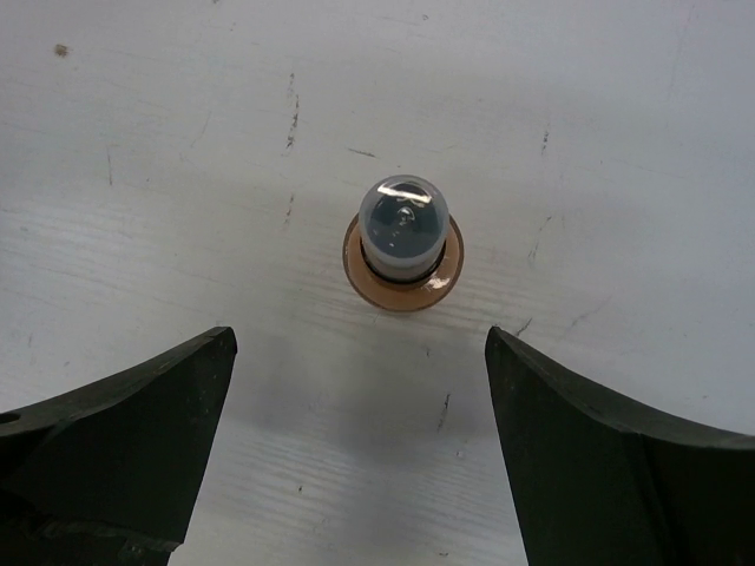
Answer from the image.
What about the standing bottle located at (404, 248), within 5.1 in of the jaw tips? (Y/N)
Y
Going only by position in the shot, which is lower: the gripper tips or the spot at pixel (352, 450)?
the spot at pixel (352, 450)
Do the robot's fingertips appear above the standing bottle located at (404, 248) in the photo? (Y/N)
N
